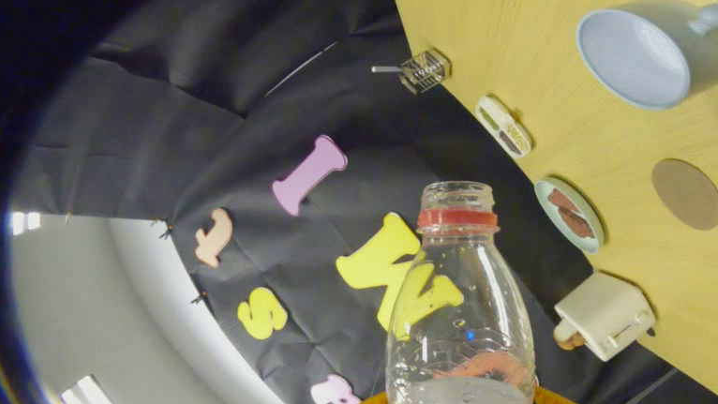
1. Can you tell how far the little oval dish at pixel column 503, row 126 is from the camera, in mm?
548
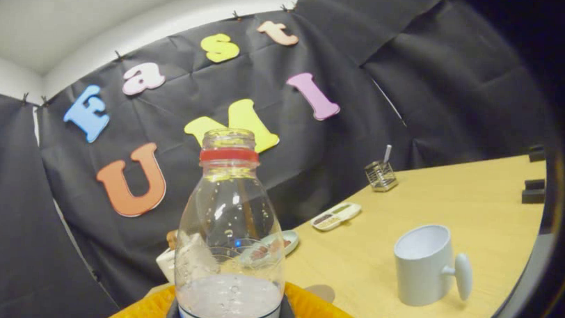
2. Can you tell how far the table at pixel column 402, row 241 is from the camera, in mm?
249
